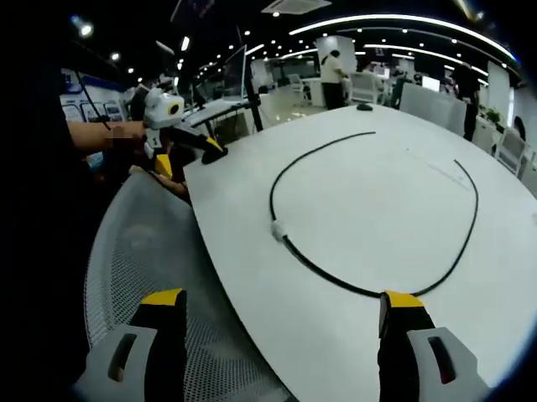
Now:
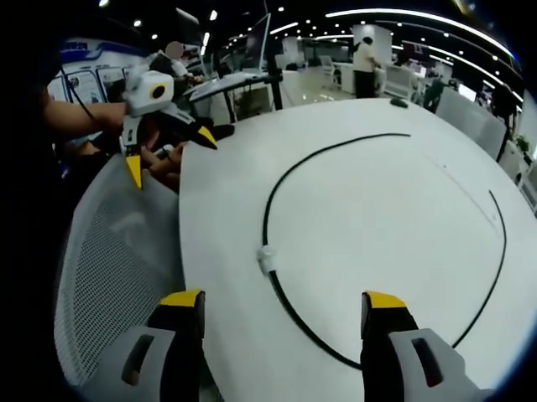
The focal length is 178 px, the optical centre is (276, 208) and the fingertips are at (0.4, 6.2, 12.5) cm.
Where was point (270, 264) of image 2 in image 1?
[282, 231]
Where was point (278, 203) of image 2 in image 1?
[278, 194]
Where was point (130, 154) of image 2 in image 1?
[159, 153]
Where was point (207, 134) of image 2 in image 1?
[214, 143]
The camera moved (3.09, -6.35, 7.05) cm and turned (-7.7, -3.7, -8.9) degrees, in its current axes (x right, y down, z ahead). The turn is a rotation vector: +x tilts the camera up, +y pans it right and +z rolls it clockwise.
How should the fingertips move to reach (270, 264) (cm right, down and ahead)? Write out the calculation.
In image 1: (282, 231)
Lens distortion: small
Without the rotation = (282, 231) rotated by (7.7, 3.7, 8.9) degrees = (292, 209)
Disparity in y = 209 − 264 = -55 px
Pixels from centre = 209 − 208 = 1 px
Depth = (focal length × move down − pixels from centre × move ahead) ÷ disparity = (178 × (-6.35) − 1 × 7.05) ÷ (-55) = (-1130.3 − 7.05) ÷ (-55) = -1137.35 ÷ (-55) = 20.7 cm
Right of the camera ≈ -0.6 cm
Down from the camera ≈ 6.7 cm
Offset = (right, down, depth) − fingertips = (-0.6, 6.7, 20.7) − (0.4, 6.2, 12.5) = (-1.0, 0.5, 8.2) cm
Would closing now pinch that exact spot? no
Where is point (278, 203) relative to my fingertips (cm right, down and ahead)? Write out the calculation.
In image 1: (278, 194)
Lens distortion: small
Without the rotation = (278, 194) rotated by (7.7, 3.7, 8.9) degrees = (294, 171)
Disparity in y = 171 − 203 = -32 px
Pixels from centre = 171 − 208 = -37 px
Depth = (focal length × move down − pixels from centre × move ahead) ÷ disparity = (178 × (-6.35) − (-37) × 7.05) ÷ (-32) = (-1130.3 − (-260.85)) ÷ (-32) = -869.45 ÷ (-32) = 27.2 cm
Right of the camera ≈ 0.5 cm
Down from the camera ≈ -0.8 cm
Offset = (right, down, depth) − fingertips = (0.5, -0.8, 27.2) − (0.4, 6.2, 12.5) = (0.1, -7.0, 14.7) cm
Would closing now pinch that exact spot? no
